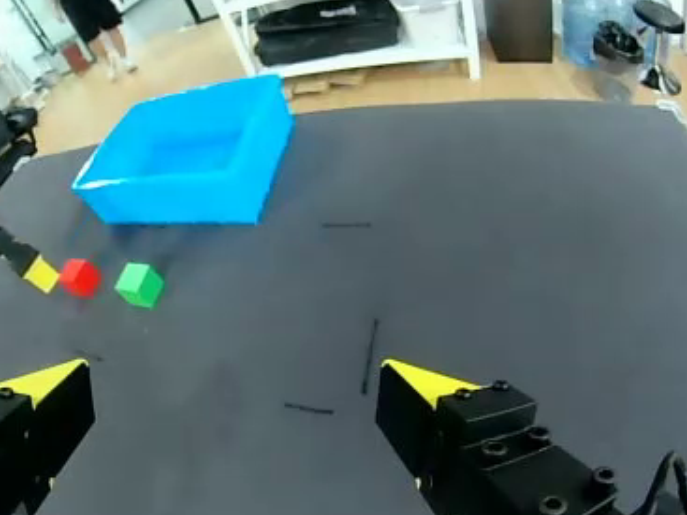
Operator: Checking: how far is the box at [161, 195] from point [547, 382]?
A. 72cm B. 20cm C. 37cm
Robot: C
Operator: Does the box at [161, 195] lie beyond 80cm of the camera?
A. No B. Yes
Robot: A
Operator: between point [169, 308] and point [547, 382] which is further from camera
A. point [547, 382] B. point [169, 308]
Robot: B
